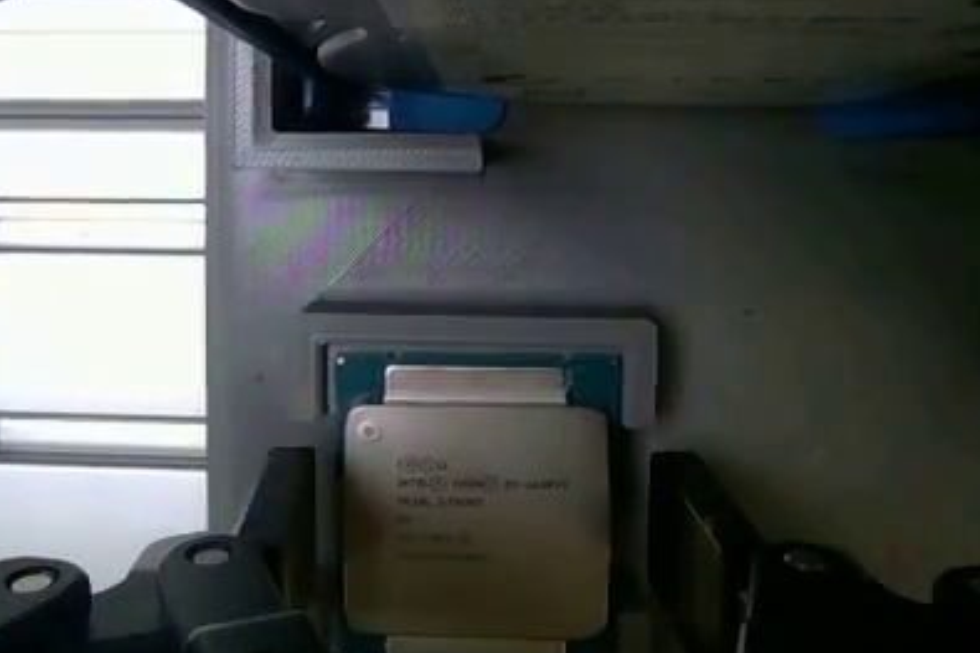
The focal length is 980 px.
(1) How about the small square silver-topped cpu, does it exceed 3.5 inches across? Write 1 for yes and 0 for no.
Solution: 0
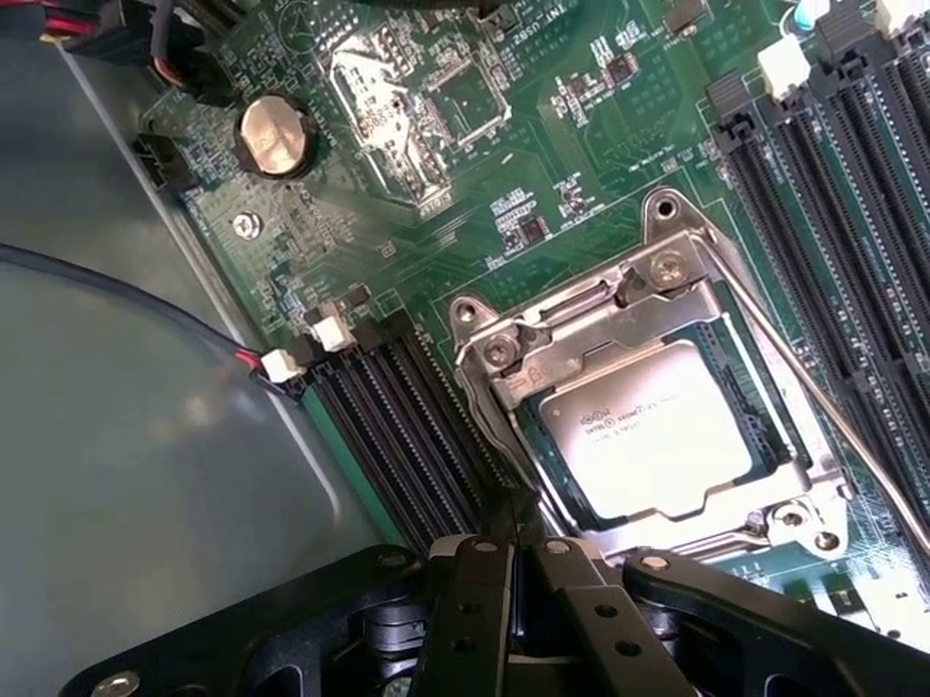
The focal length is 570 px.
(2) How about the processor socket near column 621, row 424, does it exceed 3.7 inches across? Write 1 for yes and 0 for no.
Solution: 0
